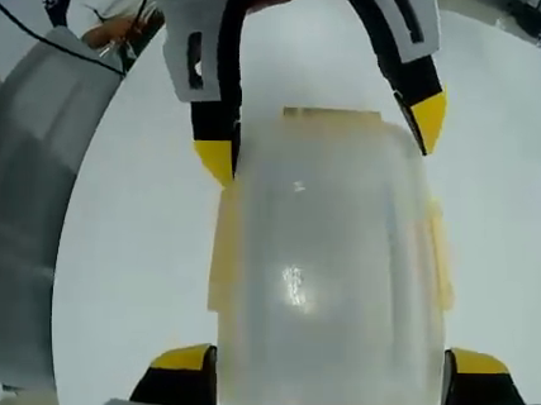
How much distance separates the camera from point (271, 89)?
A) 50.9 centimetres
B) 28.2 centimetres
B
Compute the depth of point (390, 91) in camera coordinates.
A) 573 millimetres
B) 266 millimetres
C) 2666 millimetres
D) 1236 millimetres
B
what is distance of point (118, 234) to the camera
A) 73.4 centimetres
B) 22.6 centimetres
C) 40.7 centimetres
B
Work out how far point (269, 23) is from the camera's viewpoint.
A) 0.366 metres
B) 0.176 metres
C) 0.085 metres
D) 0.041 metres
A
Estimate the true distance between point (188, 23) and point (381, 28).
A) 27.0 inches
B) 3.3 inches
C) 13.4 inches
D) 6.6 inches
B
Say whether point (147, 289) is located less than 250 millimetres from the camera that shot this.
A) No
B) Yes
B
